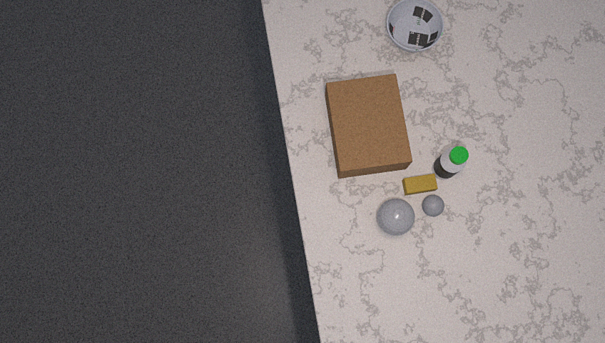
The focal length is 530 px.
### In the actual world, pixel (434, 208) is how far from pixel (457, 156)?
11cm

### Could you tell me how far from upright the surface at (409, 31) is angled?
90 deg

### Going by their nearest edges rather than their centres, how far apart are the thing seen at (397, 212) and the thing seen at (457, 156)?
8cm

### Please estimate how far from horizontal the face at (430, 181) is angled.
0 deg

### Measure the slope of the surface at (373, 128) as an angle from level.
0 deg

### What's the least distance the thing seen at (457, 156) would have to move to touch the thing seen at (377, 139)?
5cm

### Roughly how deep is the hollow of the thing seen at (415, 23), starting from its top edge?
4cm

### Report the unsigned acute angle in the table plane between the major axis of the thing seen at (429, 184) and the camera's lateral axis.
9 deg

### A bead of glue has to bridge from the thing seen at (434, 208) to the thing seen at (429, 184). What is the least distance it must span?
1cm

